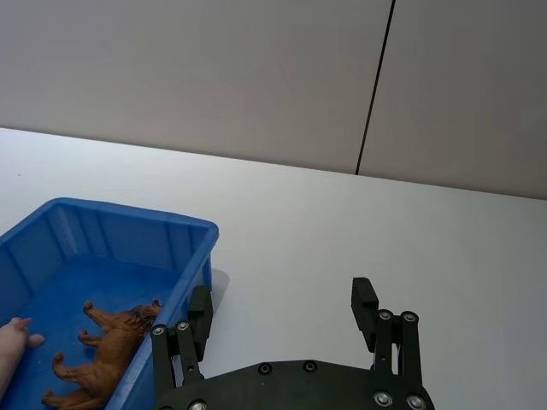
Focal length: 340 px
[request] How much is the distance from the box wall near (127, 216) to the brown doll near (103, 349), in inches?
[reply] Roughly 4.9 inches.
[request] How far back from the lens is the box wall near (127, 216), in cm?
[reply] Roughly 32.5 centimetres.
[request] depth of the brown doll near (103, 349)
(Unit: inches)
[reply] Roughly 9.7 inches.
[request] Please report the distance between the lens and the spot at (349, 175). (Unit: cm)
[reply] Roughly 54.4 centimetres.
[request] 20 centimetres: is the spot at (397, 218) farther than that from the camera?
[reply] Yes.
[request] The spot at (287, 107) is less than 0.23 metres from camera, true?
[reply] No.
